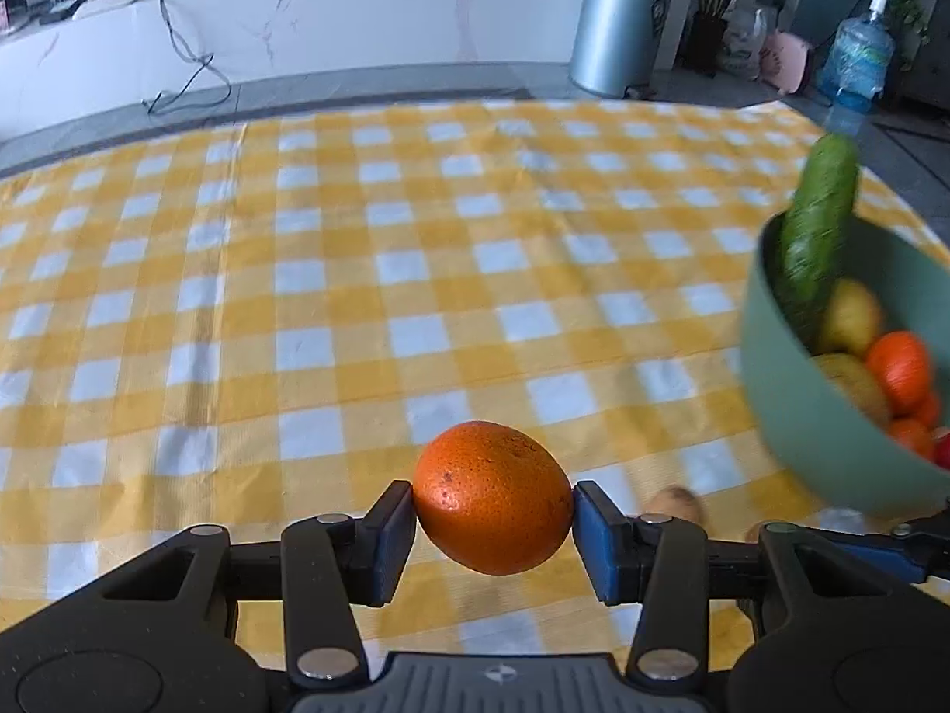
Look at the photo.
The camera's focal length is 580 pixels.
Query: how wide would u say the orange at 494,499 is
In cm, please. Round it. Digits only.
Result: 4
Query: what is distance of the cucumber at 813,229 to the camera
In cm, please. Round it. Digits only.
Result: 27
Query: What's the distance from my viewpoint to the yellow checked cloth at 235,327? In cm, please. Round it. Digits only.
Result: 30
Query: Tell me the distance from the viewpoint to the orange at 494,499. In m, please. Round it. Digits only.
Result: 0.13
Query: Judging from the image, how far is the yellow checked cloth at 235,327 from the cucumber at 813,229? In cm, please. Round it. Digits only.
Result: 32
